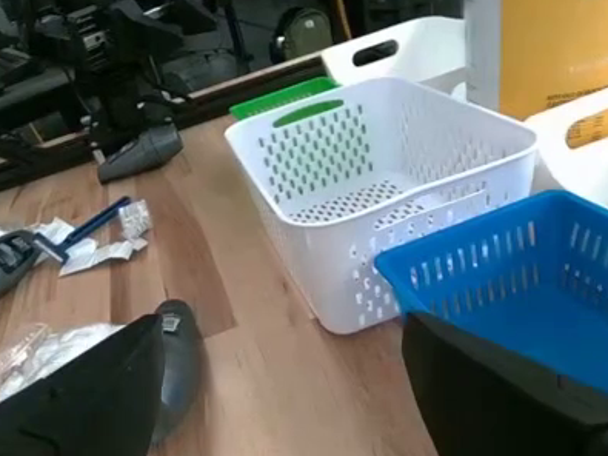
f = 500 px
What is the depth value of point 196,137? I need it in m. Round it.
Roughly 0.66 metres.
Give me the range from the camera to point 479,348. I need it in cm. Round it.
Roughly 9 centimetres.
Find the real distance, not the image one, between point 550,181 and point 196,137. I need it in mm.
Roughly 470 millimetres.
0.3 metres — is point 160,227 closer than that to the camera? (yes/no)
No.
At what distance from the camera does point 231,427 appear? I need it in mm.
Roughly 261 millimetres.
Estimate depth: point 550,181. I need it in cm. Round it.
Roughly 29 centimetres.
